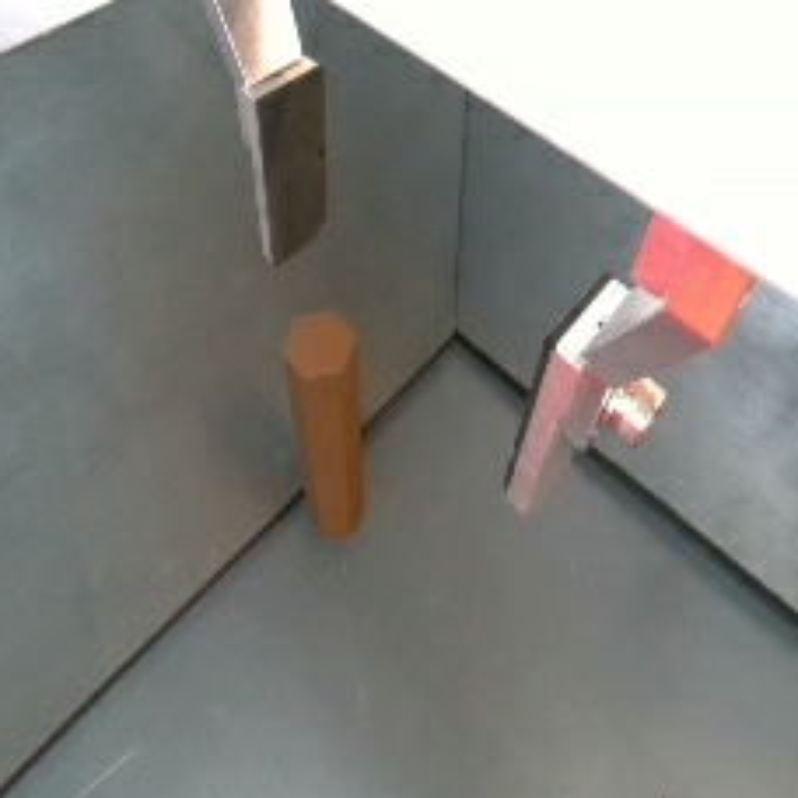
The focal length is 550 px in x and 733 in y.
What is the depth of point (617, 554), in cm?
30.2
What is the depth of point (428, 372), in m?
0.370
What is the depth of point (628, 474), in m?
0.326
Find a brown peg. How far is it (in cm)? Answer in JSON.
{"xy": [320, 351], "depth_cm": 24.0}
